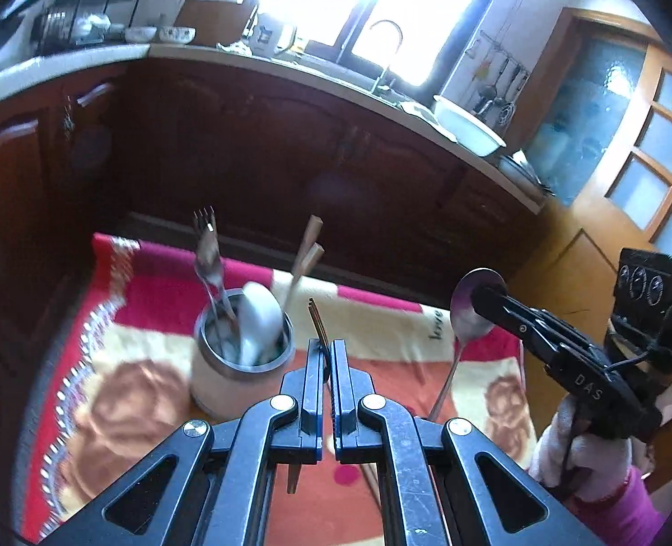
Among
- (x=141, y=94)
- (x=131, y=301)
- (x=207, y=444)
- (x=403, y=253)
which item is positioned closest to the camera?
(x=207, y=444)

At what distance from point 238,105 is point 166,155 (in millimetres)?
333

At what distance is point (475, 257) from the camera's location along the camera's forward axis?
1.231 meters

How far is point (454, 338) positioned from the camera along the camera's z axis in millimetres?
473

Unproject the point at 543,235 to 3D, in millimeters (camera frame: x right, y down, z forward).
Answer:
(959, -182, 1021)

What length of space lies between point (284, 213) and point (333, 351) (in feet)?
3.296

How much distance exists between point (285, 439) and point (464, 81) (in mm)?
1688

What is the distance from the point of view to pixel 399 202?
1039 mm

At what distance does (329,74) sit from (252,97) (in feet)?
2.002

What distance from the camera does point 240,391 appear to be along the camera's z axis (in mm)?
210

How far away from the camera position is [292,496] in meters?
0.227

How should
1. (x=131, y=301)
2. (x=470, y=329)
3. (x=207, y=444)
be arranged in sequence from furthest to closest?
1. (x=131, y=301)
2. (x=470, y=329)
3. (x=207, y=444)

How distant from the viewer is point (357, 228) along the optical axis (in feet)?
3.690

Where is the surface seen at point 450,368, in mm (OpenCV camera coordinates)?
(206, 168, 450)

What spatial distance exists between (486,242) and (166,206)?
1424 millimetres

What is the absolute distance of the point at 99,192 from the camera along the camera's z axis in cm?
66.8

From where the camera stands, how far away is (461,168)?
0.924 metres

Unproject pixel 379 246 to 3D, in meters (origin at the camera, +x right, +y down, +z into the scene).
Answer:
(0.186, -0.115, 1.191)

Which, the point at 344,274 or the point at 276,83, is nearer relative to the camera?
the point at 276,83

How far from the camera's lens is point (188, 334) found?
0.309m

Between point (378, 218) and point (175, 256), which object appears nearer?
point (175, 256)

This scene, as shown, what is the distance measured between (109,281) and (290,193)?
777mm

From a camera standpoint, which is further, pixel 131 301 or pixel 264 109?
pixel 264 109
